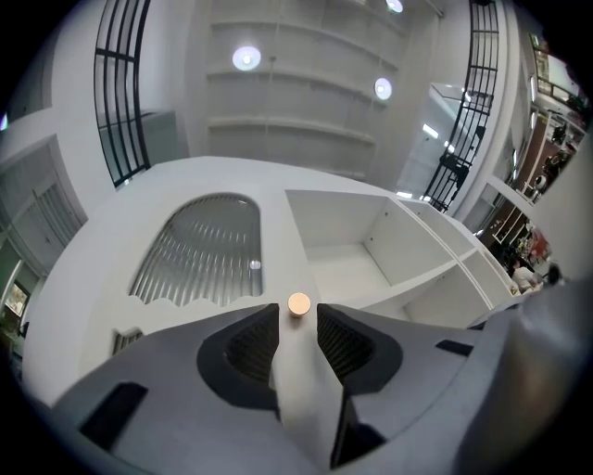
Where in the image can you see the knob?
[299, 304]

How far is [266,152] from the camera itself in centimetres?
358.8

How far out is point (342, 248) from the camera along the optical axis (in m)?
0.565

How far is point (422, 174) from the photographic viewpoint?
3.994 meters

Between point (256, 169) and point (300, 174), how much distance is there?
0.414 meters

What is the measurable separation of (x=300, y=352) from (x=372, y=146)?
5455mm

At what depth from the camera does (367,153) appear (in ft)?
13.239

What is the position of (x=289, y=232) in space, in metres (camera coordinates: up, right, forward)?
(0.005, -0.012, 0.212)

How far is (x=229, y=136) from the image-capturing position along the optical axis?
10.043 feet

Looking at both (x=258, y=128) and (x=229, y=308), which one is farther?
(x=258, y=128)

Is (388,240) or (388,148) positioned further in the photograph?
(388,148)

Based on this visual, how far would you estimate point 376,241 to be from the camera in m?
0.525

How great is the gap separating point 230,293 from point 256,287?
2.8 centimetres

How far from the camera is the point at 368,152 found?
400.7 centimetres

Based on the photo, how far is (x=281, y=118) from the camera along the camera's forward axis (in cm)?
304.1

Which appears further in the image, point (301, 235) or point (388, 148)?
point (388, 148)

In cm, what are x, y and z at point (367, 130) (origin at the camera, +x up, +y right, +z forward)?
(326.9, 215.5, 346.5)

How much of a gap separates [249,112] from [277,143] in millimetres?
1105
